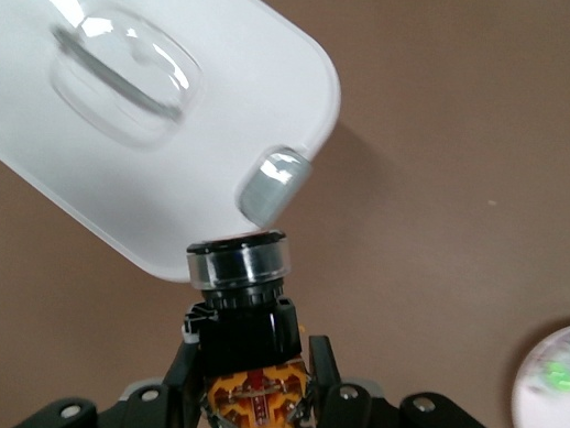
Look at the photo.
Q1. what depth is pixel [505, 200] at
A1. 48.5 cm

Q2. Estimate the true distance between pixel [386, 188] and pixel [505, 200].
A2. 13.6 cm

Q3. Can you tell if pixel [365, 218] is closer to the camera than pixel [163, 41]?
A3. no

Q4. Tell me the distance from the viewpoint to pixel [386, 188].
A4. 49.0 cm

